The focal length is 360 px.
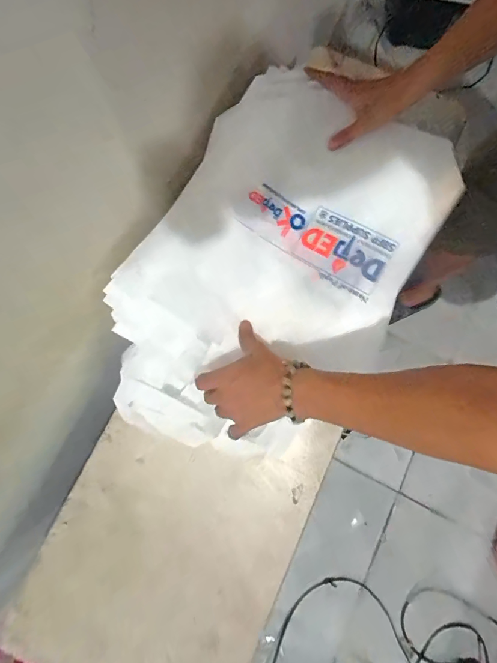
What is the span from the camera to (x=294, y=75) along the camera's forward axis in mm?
490

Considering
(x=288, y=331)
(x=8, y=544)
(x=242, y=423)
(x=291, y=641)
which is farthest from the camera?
(x=291, y=641)

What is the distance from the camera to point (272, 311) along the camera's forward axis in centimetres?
52.1

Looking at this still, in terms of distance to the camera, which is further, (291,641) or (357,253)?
(291,641)

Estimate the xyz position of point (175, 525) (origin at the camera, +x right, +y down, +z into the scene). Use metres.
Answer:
(-0.117, 0.313, 0.645)

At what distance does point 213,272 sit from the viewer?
1.659ft

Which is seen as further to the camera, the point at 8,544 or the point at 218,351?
the point at 8,544

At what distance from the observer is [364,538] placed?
40.87 inches

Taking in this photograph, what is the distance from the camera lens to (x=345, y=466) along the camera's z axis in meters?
1.107

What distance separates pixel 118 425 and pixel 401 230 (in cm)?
56.8

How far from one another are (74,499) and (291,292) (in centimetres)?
49.8

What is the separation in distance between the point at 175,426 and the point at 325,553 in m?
0.749

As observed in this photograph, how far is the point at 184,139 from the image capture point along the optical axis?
1.723 feet

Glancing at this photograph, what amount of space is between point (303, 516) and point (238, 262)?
44.8 centimetres

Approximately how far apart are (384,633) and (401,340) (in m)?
0.766

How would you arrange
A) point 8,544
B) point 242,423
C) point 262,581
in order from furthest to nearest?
point 8,544
point 262,581
point 242,423

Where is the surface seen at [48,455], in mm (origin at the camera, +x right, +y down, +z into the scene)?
(-343, 207, 677)

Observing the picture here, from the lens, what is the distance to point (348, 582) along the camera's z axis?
3.395 ft

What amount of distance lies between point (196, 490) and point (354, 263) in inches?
18.29

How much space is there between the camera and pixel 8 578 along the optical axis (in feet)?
2.638

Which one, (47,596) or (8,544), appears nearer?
(47,596)

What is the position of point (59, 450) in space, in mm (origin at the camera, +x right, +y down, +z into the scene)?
(-335, 205, 697)

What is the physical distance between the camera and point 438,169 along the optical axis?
46.4cm
